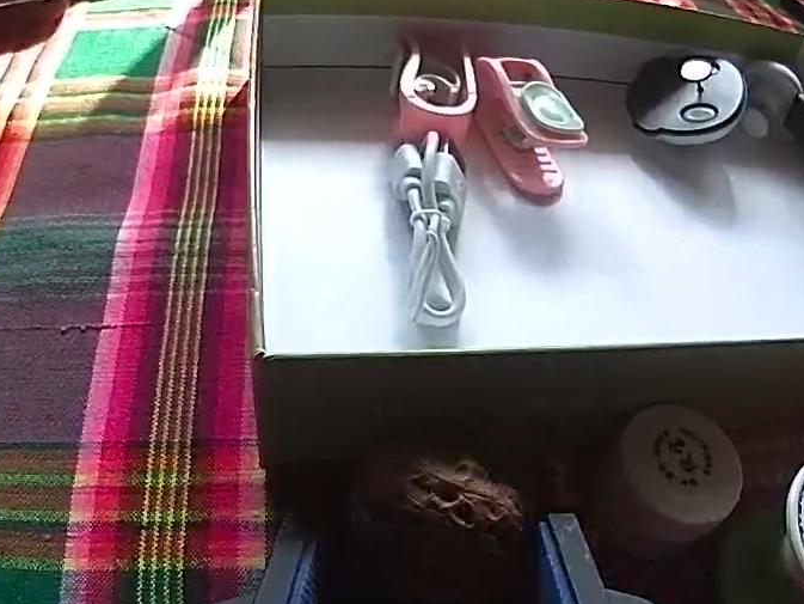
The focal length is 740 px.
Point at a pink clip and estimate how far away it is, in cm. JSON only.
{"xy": [529, 116], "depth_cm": 18.9}
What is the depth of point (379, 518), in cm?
11.3
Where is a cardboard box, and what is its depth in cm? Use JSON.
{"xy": [709, 278], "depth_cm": 19.3}
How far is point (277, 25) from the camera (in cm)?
20.9
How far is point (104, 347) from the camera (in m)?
0.152
